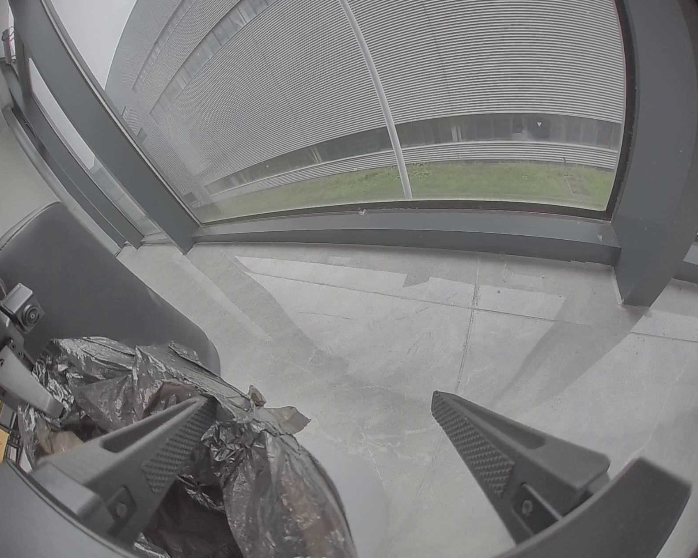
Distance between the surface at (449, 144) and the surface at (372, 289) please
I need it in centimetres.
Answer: Approximately 30.6 cm.
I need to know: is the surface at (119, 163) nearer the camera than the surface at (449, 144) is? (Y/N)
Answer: N.
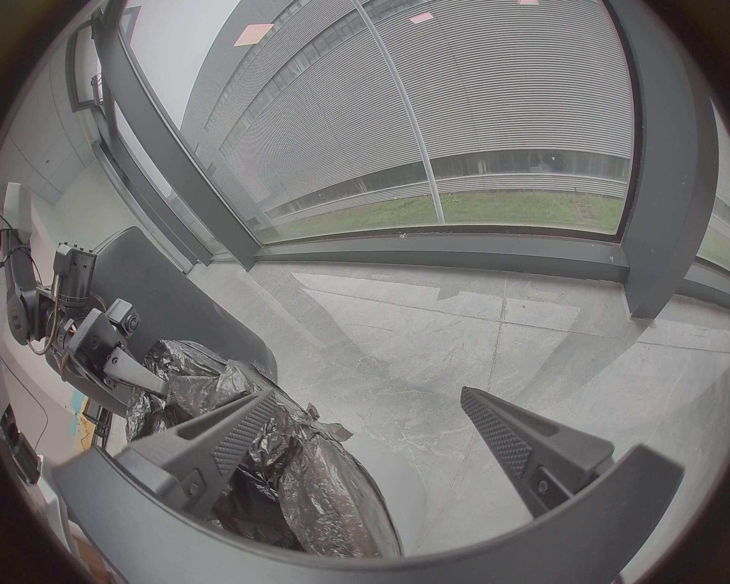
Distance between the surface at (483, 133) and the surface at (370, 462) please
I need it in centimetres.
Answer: Approximately 60.1 cm.
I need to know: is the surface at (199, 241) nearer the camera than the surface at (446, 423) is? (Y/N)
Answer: N.
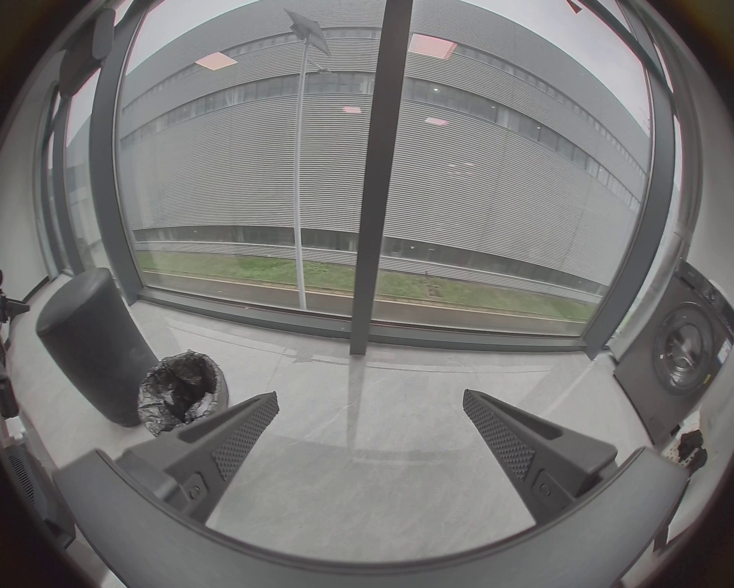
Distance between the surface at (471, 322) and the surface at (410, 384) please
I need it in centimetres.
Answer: Approximately 42.7 cm.
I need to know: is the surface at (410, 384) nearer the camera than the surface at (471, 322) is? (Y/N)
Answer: Y.
